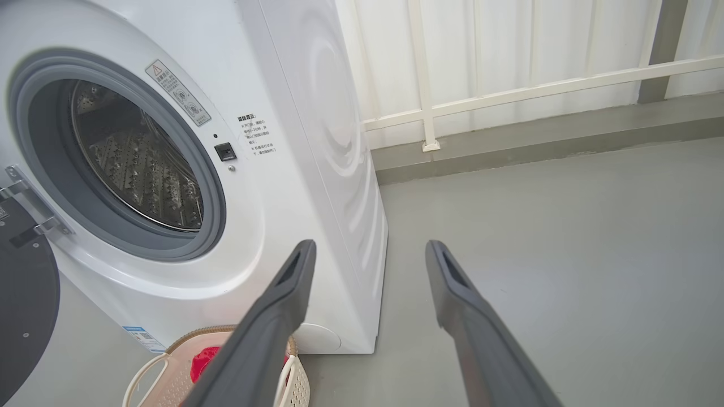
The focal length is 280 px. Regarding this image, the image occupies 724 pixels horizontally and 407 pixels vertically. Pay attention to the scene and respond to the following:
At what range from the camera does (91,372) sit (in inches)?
29.81

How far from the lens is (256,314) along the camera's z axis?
0.246ft

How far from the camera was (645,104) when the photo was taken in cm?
113.7

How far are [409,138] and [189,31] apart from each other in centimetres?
117.4

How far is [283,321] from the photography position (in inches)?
3.04

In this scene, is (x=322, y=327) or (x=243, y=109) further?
(x=322, y=327)

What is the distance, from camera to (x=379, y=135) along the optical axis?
4.487ft

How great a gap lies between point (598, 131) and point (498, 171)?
0.39 meters

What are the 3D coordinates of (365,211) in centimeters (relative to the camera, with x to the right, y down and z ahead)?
(1.2, -3.2, 65.3)

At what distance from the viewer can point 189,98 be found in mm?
332

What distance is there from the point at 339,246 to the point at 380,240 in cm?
36.0

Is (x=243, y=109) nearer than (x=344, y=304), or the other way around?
(x=243, y=109)

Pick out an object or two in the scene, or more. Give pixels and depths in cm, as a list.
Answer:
- white railing (509,93): 113.6 cm

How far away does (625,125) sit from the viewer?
1.01 m

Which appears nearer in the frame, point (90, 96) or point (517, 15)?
point (90, 96)

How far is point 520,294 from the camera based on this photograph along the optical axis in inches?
25.10

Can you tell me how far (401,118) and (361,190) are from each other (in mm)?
751

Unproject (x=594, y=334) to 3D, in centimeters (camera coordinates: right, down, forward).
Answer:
(45.4, 21.4, 52.2)
